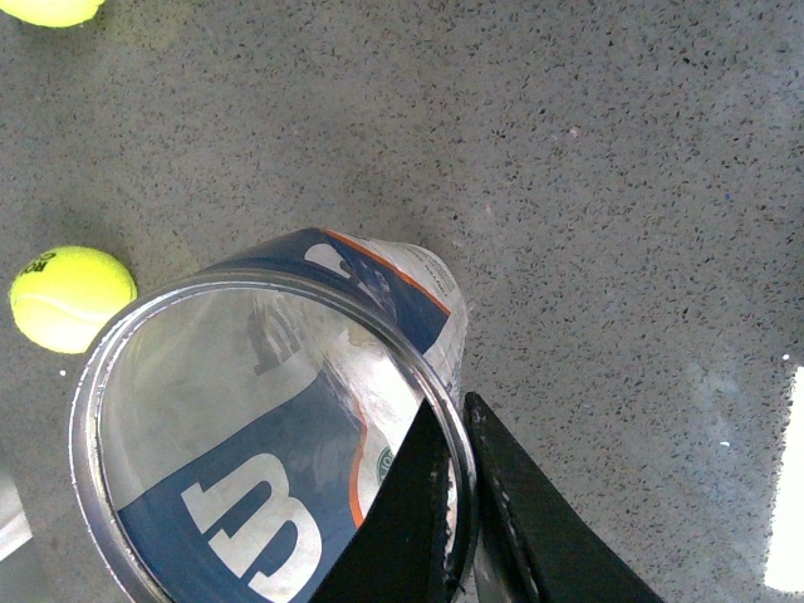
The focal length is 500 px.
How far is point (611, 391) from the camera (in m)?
0.270
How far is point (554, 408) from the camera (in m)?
0.281
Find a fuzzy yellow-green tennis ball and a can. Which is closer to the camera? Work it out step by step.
Fuzzy yellow-green tennis ball: at (70, 289), depth ≈ 29.7 cm
Can: at (246, 401), depth ≈ 13.0 cm
Comparison: 13.0 < 29.7
Closer to the camera: can
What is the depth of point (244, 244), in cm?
30.8
